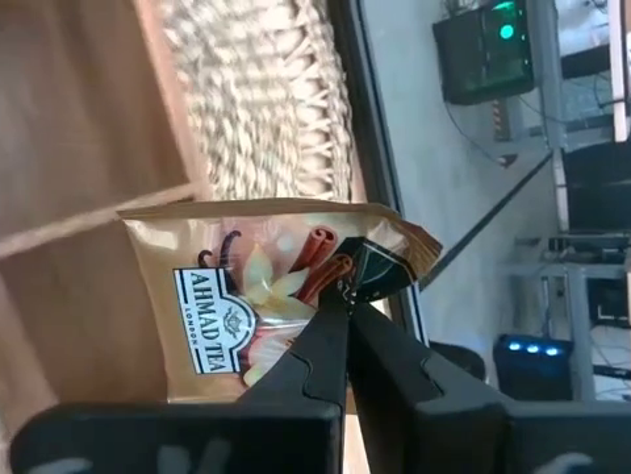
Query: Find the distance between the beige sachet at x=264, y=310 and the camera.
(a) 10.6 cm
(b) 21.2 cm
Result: a
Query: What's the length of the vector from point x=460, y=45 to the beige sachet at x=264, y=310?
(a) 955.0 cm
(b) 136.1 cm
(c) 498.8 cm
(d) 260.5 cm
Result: d
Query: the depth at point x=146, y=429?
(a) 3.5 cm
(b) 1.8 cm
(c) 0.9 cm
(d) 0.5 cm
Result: a
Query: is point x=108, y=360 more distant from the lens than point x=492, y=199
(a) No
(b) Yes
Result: a
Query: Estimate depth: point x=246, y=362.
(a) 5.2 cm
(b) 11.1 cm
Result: b
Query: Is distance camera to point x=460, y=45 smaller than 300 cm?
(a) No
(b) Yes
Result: b
